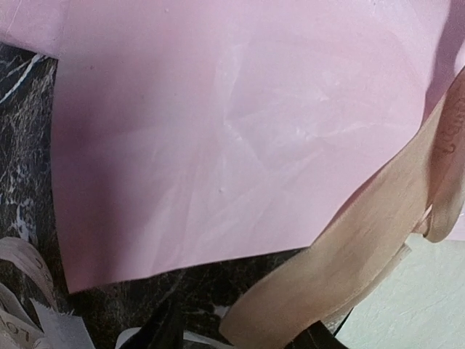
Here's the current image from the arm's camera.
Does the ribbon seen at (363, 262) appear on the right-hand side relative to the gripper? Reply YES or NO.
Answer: YES.
